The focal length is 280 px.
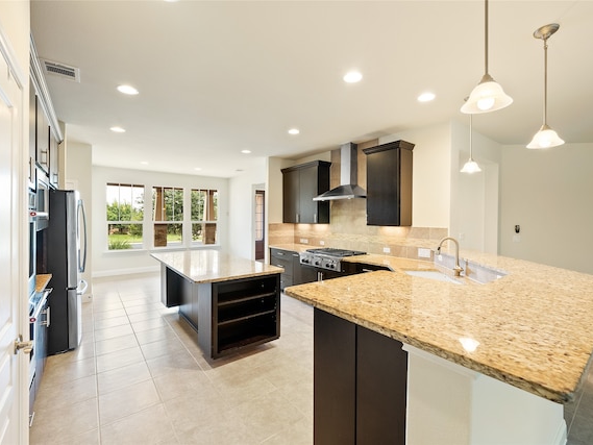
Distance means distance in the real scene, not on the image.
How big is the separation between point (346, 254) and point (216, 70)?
115 inches

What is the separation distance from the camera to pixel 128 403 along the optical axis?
2117 millimetres

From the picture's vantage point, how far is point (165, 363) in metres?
2.70

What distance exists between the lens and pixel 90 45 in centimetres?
191

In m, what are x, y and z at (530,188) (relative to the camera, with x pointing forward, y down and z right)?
(4.53, -0.56, 3.83)

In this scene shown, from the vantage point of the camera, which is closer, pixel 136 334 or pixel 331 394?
pixel 331 394

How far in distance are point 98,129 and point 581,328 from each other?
487 centimetres

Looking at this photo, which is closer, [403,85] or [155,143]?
[403,85]

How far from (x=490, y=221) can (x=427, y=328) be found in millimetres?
4454

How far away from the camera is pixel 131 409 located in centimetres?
206

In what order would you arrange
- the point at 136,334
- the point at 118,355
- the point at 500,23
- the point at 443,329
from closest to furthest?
the point at 443,329, the point at 500,23, the point at 118,355, the point at 136,334

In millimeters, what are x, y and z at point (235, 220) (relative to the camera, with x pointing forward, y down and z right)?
(8160, -59, -1804)

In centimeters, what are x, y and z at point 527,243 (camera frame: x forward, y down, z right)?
(457, 34, 381)

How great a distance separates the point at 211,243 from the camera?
8.23 metres

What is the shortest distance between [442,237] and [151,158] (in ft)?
17.8

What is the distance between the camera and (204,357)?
2.81 metres

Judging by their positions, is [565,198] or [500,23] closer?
[500,23]

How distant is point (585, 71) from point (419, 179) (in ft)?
5.74

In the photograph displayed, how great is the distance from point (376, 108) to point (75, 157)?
4684mm

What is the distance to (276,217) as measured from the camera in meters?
5.68

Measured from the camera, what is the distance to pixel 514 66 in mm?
2089

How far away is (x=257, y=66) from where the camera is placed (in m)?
2.16

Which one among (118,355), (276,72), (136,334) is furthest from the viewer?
(136,334)
